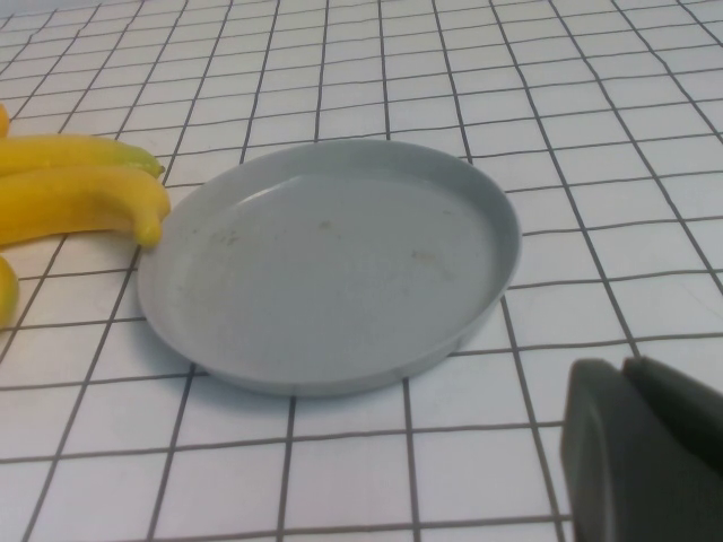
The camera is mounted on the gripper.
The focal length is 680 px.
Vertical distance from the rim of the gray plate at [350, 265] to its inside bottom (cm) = 1.5
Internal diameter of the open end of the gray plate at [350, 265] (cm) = 18.3
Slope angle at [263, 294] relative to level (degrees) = 1
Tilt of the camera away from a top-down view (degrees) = 50
